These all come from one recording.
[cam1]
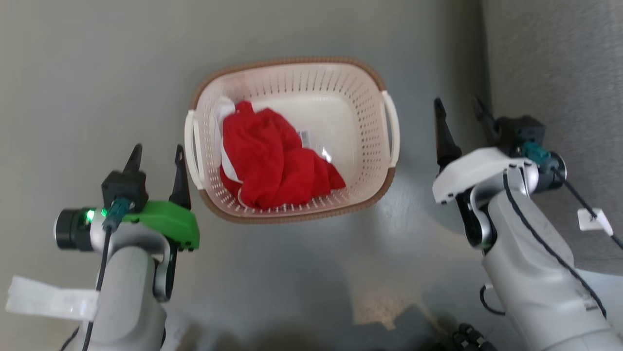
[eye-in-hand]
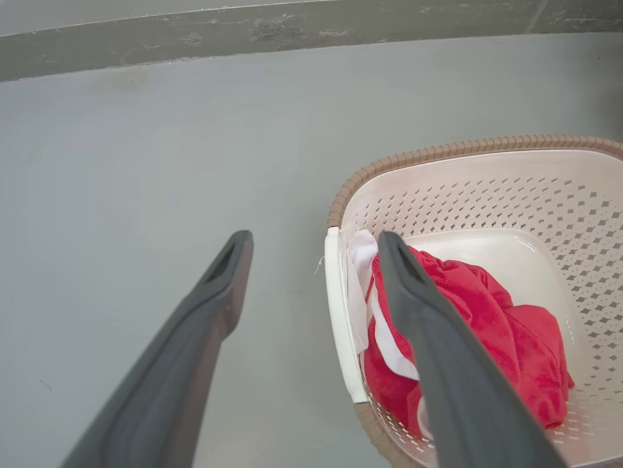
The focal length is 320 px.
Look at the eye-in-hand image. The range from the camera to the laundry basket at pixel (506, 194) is 320 mm.
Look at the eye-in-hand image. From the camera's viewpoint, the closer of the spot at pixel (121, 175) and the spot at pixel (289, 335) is the spot at pixel (289, 335).
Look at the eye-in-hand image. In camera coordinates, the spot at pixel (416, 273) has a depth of 88 mm.
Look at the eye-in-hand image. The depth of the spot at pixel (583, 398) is 280 mm.
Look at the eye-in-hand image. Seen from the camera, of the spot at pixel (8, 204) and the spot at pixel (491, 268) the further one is the spot at pixel (8, 204).
